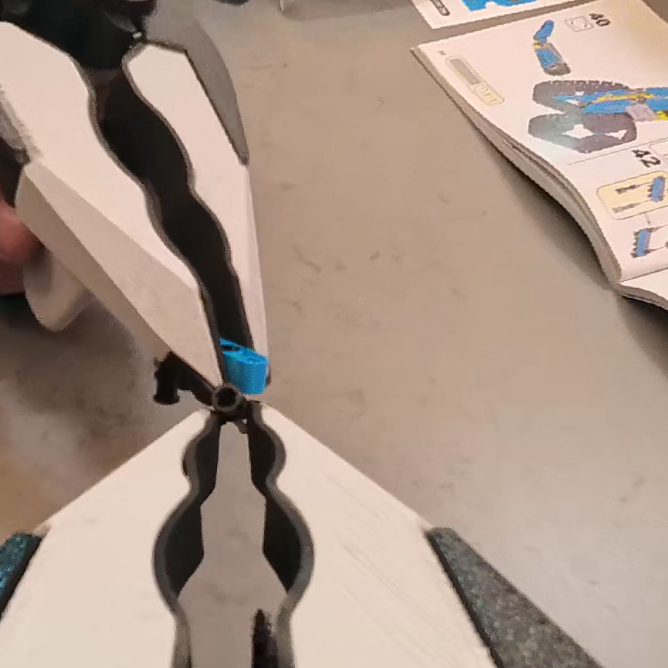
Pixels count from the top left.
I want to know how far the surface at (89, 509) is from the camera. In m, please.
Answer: 0.090
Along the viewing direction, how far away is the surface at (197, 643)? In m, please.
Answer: 0.171
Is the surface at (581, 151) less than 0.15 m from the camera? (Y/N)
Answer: N
